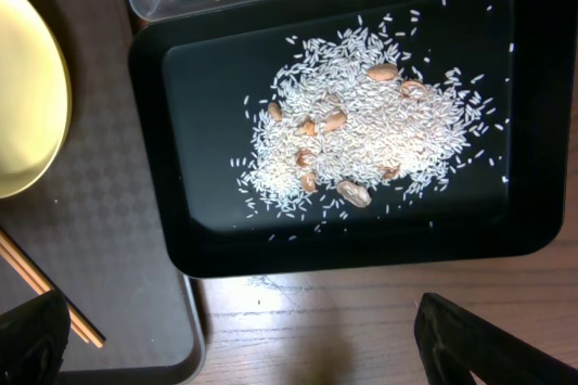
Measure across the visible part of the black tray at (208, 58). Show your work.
Physical span ≈ 27.8 cm
Edge pixels: (147, 145), (568, 117)
Span in pixels = √((568 - 147)² + (145 - 117)²) = 422 px
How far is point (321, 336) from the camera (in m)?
0.32
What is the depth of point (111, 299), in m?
0.34
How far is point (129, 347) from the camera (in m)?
0.35
